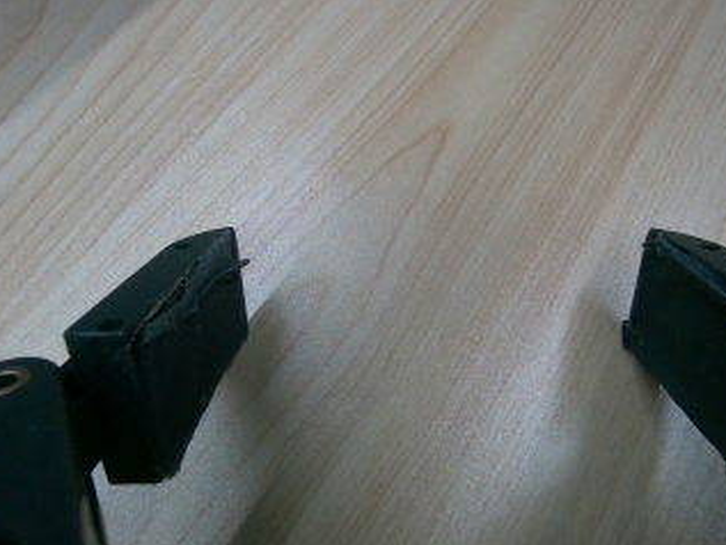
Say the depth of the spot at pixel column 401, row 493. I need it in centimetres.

8.9 centimetres

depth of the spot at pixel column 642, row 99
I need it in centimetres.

12.2 centimetres

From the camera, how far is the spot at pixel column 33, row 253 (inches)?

4.5 inches

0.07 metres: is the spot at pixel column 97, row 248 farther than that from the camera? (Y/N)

Y

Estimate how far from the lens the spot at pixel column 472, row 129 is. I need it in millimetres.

121 millimetres

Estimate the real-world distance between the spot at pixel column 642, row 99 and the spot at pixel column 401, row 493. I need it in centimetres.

11.1 centimetres

